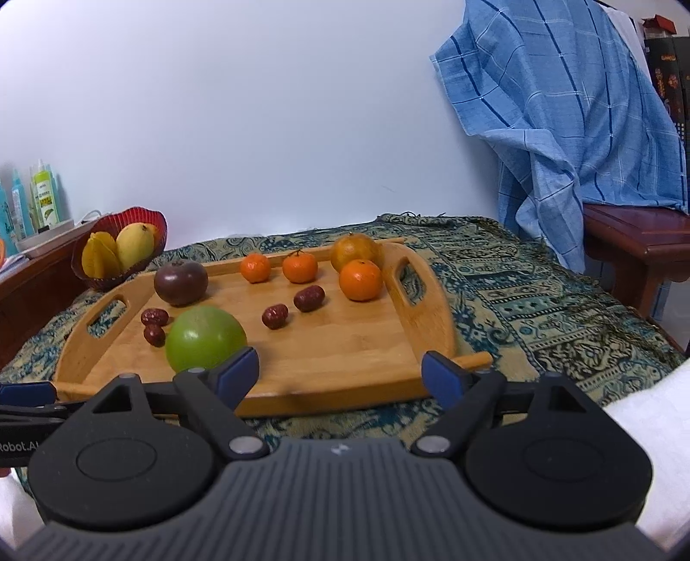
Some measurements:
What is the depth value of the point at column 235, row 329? The point at column 235, row 329 is at a depth of 0.205 m.
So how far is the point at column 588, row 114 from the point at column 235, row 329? The 3D distance between the point at column 588, row 114 and the point at column 235, row 329 comes to 0.829 m.
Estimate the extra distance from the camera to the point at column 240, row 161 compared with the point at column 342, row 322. The point at column 240, row 161 sits deeper in the scene than the point at column 342, row 322, by 0.397 m.
